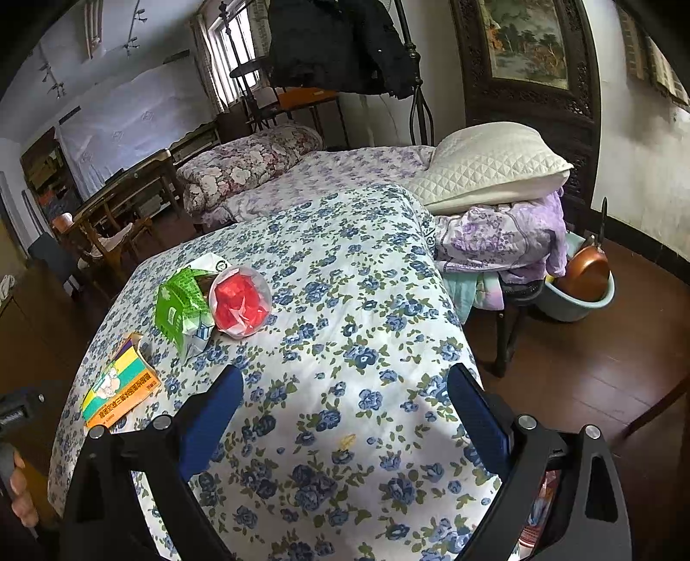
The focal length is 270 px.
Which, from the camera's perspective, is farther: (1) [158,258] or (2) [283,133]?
(2) [283,133]

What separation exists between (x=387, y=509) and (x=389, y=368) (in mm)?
87

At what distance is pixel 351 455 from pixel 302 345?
90 mm

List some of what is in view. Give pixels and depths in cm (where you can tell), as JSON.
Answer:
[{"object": "orange box", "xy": [121, 384]}, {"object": "red-filled plastic cup", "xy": [242, 302], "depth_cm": 20.2}, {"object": "floral bedspread", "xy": [345, 268], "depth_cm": 24.4}, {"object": "green carton", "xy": [181, 307], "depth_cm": 17.7}]

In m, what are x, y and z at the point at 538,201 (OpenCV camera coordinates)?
(0.365, -0.176, 0.385)

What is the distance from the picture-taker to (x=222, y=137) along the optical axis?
2.723 m

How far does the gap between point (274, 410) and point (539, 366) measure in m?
0.745

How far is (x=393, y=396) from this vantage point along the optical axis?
0.482 feet

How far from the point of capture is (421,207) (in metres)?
0.440

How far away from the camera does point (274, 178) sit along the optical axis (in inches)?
50.60

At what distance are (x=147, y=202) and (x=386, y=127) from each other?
9.391 ft

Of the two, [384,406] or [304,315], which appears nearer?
[384,406]

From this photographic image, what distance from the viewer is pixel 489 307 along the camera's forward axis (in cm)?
45.3

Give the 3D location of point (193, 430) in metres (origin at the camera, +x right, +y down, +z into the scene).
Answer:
(-0.048, 0.043, 0.066)

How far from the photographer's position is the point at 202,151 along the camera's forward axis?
8.806 ft

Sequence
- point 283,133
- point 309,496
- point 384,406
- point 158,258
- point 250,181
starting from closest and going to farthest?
point 309,496 → point 384,406 → point 158,258 → point 250,181 → point 283,133

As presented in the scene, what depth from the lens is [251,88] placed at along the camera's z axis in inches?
63.64

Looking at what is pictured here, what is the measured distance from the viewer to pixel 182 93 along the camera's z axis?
206.2 cm
